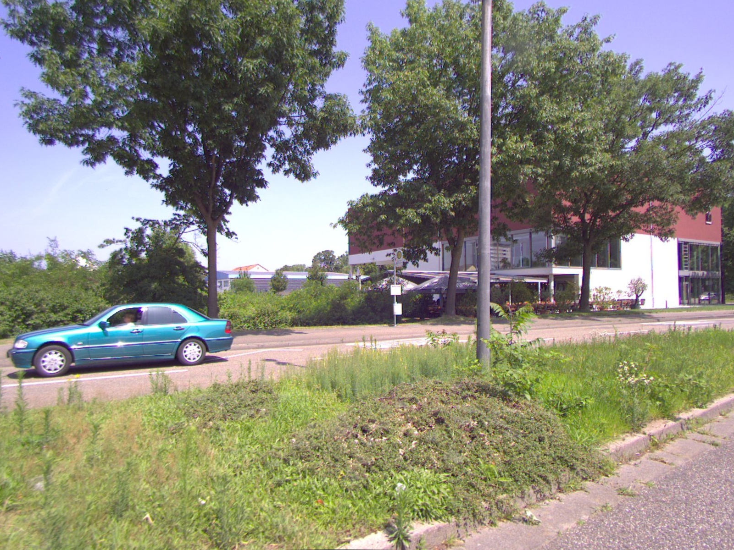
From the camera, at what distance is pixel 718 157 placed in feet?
78.8

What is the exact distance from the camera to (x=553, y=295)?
1373 inches

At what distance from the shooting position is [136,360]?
34.2ft

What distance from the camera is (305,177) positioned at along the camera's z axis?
1692 centimetres

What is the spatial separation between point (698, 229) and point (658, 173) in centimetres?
3635

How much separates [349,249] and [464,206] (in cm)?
4720

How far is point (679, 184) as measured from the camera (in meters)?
27.2

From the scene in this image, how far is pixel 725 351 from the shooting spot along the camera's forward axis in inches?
331

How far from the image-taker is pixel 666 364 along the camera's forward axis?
6383 mm

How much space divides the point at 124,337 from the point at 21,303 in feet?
44.4

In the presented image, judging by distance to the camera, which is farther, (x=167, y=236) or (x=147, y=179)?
(x=167, y=236)

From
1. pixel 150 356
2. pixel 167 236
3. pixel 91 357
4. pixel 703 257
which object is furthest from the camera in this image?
pixel 703 257

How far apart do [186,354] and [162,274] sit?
889cm

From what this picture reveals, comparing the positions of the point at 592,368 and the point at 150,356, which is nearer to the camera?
the point at 592,368

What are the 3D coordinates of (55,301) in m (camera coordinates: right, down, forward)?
(-14.50, 1.20, 20.31)

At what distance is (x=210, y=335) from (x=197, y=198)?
7.29 meters

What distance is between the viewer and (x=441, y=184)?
22451 millimetres

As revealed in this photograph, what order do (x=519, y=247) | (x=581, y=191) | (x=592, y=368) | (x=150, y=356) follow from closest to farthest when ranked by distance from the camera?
(x=592, y=368) < (x=150, y=356) < (x=581, y=191) < (x=519, y=247)

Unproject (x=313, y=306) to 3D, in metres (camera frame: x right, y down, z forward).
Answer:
(-3.75, 2.06, 30.89)

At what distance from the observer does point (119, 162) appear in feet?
49.8

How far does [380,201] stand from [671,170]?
46.2ft

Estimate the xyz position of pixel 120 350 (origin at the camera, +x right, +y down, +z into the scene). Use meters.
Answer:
(-5.19, 1.52, 9.23)

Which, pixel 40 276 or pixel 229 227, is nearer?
pixel 229 227
